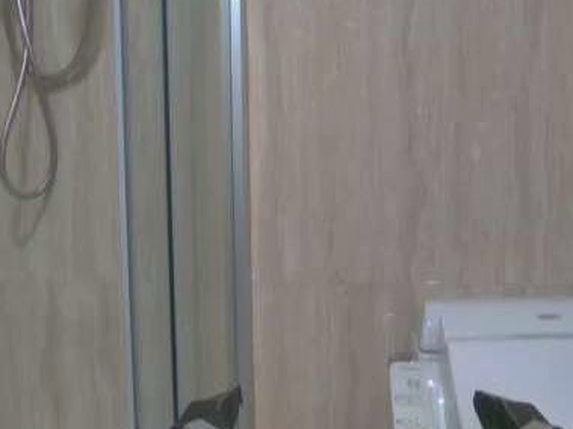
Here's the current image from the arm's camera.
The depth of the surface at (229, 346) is 95.9 centimetres.
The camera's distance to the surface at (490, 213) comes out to 92.6 centimetres.
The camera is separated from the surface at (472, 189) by 93.4 centimetres.
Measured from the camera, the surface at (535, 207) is 91.2 centimetres away.
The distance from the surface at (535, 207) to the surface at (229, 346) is 63.9 centimetres.
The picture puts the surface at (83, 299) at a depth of 106.9 centimetres.
